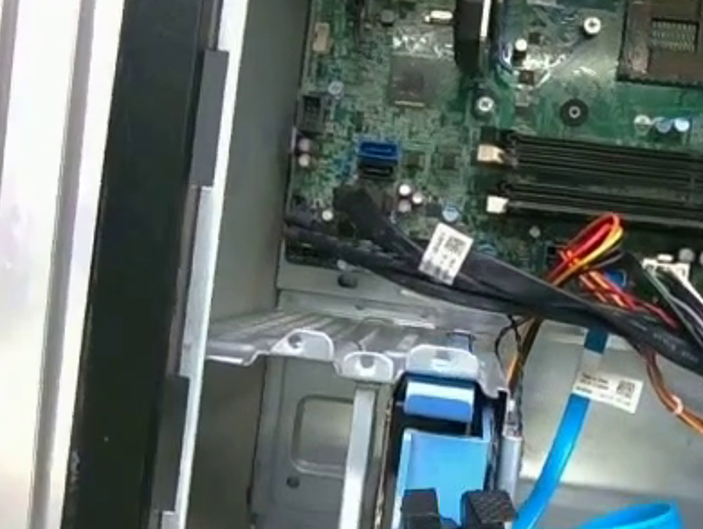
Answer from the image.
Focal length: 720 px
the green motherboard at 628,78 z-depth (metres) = 0.298
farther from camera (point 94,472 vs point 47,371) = point 47,371
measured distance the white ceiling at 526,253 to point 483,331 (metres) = Can't see any white ceiling
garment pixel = Not in view
